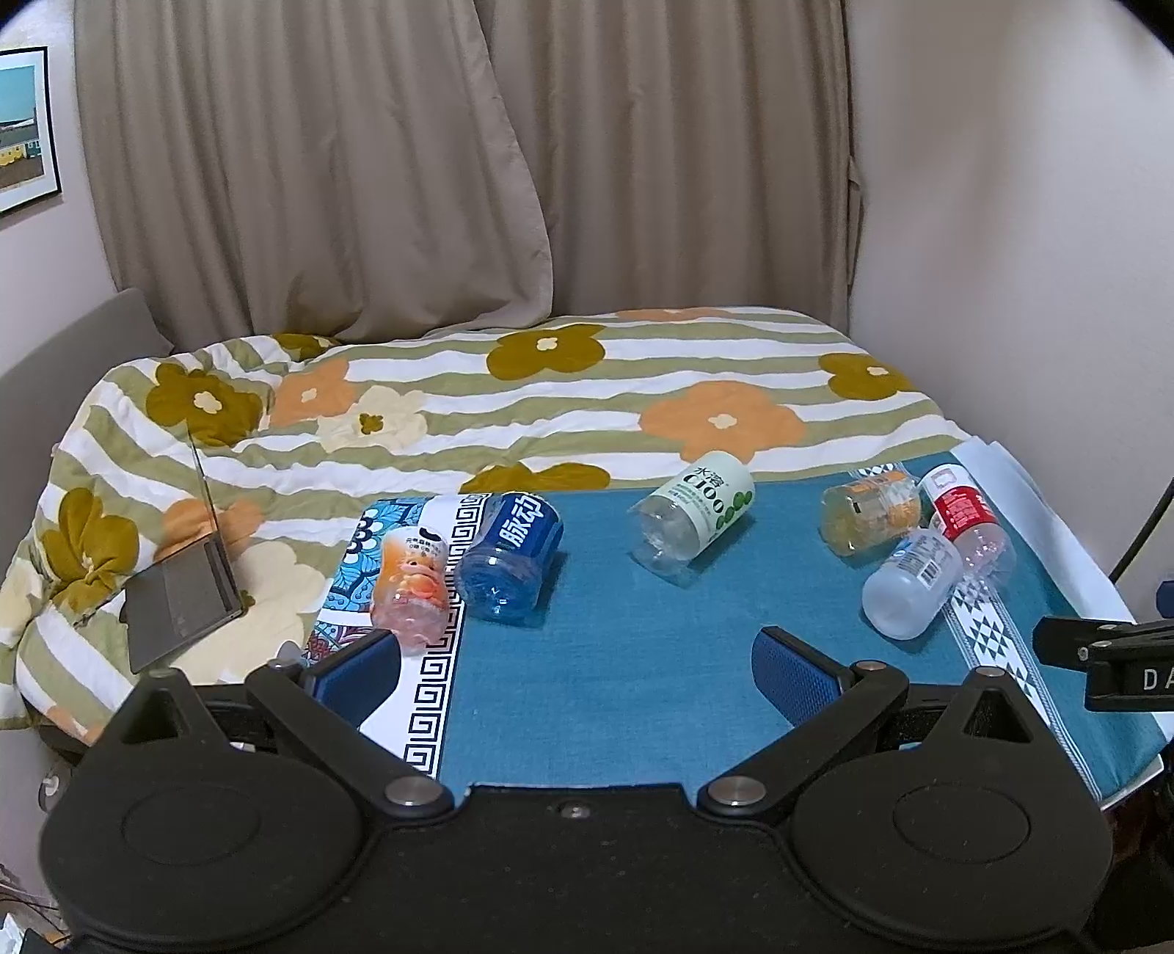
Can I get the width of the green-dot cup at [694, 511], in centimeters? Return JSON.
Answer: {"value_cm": 6.0}
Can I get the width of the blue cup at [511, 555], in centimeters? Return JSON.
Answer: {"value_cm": 5.9}
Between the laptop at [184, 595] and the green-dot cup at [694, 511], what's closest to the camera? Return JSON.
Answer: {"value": "green-dot cup"}
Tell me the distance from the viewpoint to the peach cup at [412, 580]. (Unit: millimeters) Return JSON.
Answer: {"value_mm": 380}
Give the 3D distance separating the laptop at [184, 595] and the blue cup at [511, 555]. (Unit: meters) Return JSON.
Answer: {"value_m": 0.669}
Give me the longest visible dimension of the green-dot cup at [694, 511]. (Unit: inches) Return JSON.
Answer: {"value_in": 4.8}
